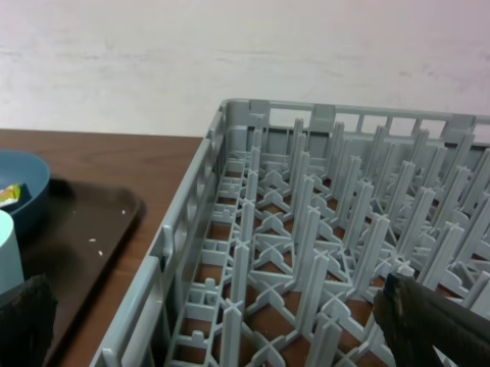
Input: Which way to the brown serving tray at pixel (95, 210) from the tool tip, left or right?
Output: left
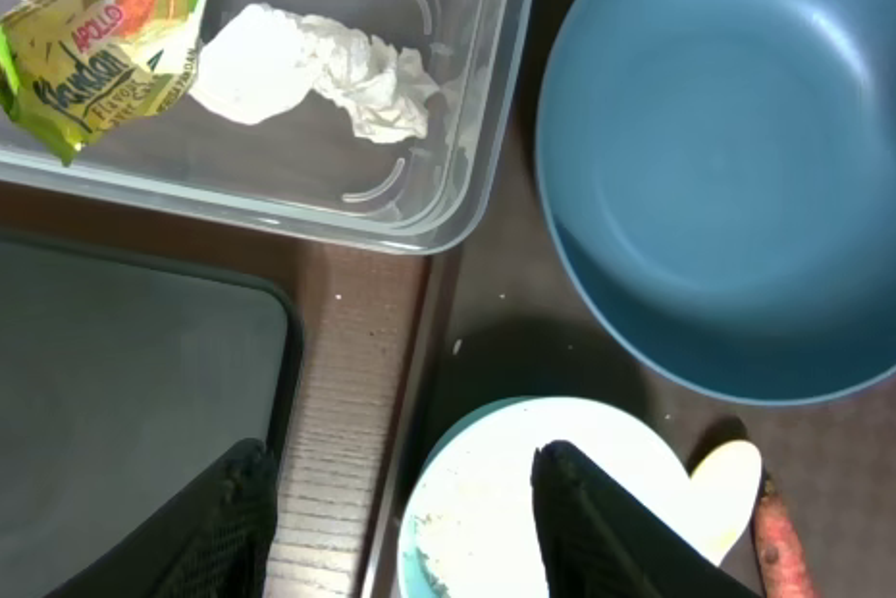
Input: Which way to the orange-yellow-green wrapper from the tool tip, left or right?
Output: left
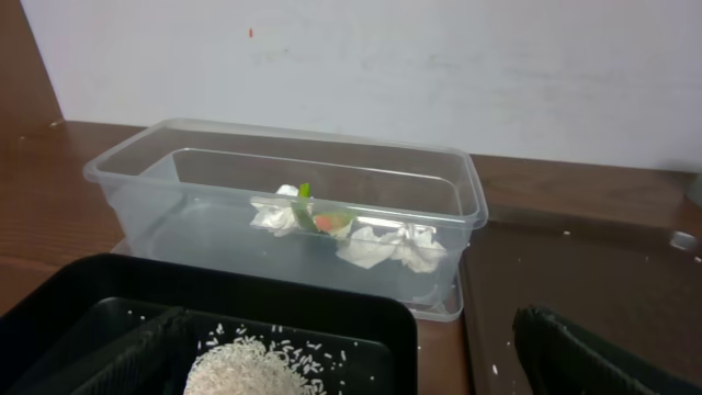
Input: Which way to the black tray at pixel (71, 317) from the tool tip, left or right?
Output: left
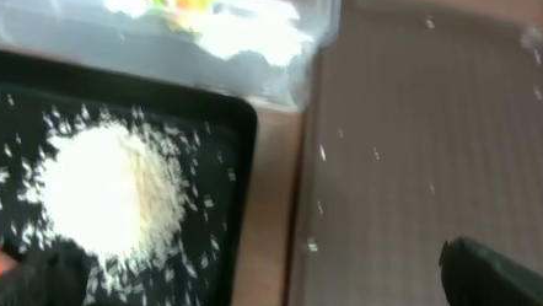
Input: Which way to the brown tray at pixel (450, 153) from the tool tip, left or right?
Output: right
